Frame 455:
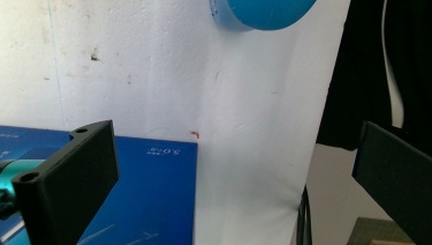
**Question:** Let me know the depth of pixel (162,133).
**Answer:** 290mm

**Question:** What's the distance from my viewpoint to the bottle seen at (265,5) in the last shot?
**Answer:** 113mm

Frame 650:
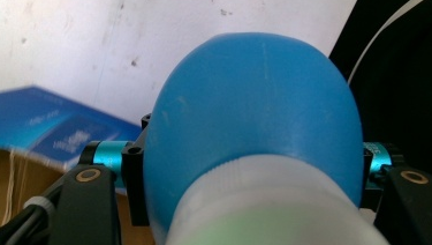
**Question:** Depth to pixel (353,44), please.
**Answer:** 446mm

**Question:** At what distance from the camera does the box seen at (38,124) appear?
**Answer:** 272mm

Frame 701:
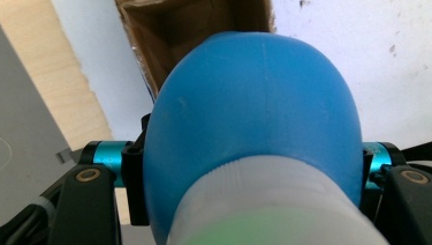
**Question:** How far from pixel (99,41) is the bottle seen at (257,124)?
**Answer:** 326mm

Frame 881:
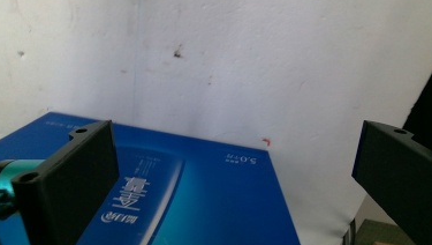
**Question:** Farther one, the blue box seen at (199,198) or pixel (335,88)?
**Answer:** pixel (335,88)

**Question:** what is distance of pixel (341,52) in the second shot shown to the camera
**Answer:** 450mm

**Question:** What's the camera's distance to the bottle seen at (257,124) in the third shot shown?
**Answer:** 79mm

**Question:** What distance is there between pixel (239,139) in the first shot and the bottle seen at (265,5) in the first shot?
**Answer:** 198mm

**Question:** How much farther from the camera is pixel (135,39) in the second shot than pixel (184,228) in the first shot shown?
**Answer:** 183mm

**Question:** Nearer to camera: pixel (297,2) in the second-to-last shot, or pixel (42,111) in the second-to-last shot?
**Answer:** pixel (297,2) in the second-to-last shot

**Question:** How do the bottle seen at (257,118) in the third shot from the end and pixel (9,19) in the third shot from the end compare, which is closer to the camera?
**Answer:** the bottle seen at (257,118) in the third shot from the end

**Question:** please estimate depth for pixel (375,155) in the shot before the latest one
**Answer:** 101mm

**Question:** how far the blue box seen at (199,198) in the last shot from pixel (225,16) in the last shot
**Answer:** 163mm

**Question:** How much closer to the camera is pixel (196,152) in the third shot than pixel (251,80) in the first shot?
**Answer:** 195mm

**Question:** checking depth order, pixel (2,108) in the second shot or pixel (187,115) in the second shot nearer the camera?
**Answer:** pixel (187,115) in the second shot

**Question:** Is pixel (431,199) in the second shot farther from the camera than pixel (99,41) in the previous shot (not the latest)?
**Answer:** nope

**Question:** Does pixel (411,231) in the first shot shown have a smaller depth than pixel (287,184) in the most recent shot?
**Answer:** yep

